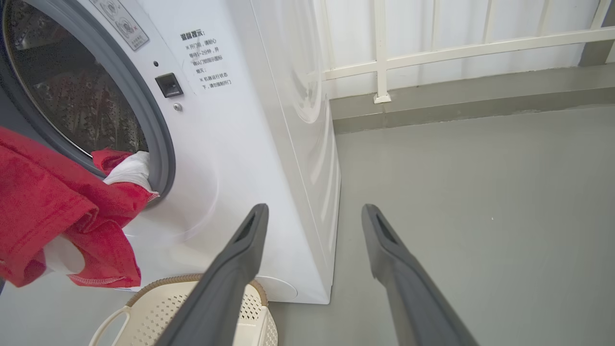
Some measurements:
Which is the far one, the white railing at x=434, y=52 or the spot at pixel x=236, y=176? The white railing at x=434, y=52, by depth.
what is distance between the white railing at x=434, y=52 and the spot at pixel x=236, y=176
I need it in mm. Estimated: 1119 millimetres.
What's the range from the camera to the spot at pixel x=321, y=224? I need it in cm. I'd say 43.7 centimetres.
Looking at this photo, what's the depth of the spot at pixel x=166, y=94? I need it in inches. 9.8 inches from the camera.
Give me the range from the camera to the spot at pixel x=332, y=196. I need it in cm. Roughly 58.5 centimetres from the viewpoint.
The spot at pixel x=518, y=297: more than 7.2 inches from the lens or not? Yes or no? yes
